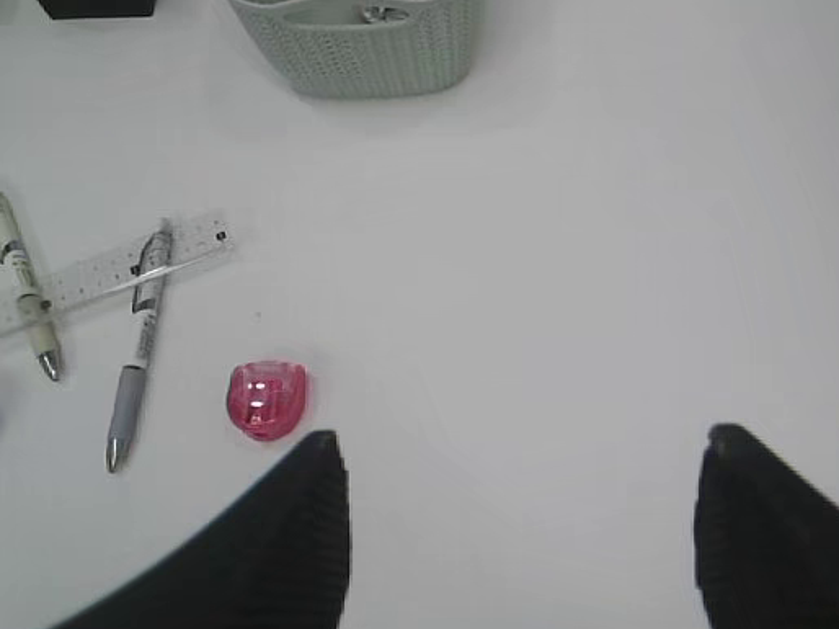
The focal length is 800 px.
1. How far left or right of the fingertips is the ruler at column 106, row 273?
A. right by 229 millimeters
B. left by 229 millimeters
B.
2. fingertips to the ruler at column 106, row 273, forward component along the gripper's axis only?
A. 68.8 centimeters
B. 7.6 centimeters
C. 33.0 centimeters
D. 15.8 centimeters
C.
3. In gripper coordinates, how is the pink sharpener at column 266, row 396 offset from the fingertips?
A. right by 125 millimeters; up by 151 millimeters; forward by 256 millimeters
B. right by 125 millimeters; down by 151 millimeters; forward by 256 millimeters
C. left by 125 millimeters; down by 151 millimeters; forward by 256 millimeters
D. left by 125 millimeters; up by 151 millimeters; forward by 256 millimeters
C.
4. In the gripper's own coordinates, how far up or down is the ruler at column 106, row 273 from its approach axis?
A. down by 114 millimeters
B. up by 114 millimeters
A.
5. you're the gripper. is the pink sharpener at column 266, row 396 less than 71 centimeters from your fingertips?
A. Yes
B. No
A.
